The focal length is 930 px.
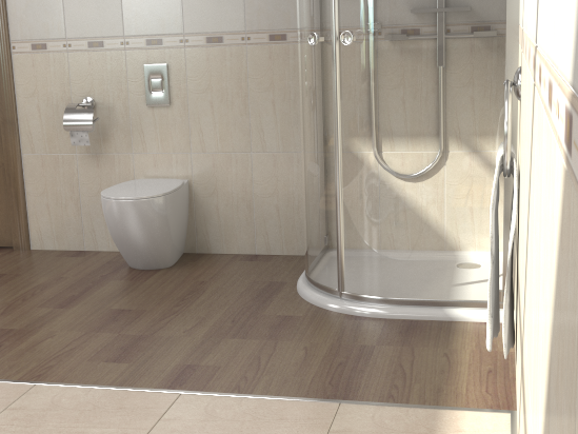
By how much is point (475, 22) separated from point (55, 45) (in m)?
2.21

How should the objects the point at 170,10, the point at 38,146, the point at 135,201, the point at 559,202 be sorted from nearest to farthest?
1. the point at 559,202
2. the point at 135,201
3. the point at 170,10
4. the point at 38,146

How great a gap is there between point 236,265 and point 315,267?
0.68 metres

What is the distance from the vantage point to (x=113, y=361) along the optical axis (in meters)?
3.18

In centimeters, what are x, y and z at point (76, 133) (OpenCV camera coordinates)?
(-103, -40, 448)

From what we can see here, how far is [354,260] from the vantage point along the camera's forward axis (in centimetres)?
359

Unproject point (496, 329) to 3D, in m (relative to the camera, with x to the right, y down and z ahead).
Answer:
(0.66, 0.36, 2.99)

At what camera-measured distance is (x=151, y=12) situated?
14.5 ft

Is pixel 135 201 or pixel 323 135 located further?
pixel 135 201

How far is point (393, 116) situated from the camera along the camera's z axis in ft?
11.2

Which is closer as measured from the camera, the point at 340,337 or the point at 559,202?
the point at 559,202

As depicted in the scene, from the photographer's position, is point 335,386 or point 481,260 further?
point 481,260

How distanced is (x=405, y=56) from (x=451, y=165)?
425 mm

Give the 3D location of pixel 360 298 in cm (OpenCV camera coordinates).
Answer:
(28, 31, 360)

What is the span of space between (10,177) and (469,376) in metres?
2.78

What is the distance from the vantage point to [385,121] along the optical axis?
341 cm

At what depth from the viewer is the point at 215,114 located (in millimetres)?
4455

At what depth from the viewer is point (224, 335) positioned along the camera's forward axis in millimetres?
3409

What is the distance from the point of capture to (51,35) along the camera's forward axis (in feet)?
14.9

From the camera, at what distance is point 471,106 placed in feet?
10.9

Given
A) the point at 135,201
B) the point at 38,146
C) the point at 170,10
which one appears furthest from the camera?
the point at 38,146

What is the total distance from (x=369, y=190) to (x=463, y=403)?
1.01 metres

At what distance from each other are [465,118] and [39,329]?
1.78 meters
